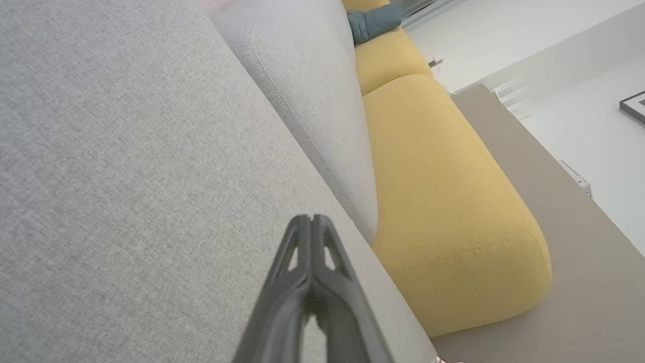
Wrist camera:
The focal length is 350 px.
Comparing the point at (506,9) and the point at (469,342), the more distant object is the point at (506,9).
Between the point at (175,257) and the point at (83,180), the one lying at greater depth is the point at (175,257).
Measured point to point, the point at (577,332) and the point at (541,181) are 0.55 metres apart.
